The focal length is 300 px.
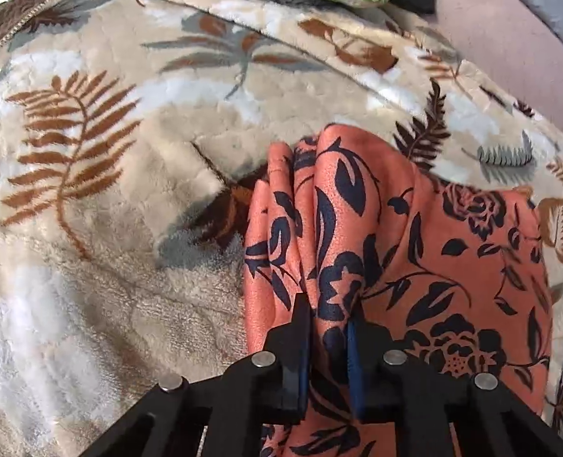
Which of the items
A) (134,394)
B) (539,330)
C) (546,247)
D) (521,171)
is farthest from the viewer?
(521,171)

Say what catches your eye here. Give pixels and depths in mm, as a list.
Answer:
- leaf-patterned blanket (95, 163): 161 mm

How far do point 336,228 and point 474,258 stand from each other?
9.9cm

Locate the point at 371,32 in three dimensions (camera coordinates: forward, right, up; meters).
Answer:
(0.341, 0.118, 0.278)

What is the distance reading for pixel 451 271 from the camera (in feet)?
0.47

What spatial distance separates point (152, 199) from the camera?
0.16m

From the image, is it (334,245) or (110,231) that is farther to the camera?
(110,231)

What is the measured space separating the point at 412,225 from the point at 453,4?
46.2 centimetres

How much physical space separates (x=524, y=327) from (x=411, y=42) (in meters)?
0.41

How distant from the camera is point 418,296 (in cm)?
13.3

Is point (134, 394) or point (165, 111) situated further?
point (165, 111)

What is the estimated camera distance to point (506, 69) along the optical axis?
37.0 cm

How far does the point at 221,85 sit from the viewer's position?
0.22 metres

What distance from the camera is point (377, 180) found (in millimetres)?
139

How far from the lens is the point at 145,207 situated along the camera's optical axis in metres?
0.16

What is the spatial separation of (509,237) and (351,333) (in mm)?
159

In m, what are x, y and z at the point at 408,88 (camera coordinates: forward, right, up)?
(0.295, 0.142, 0.164)

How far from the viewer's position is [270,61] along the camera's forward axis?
0.816 ft
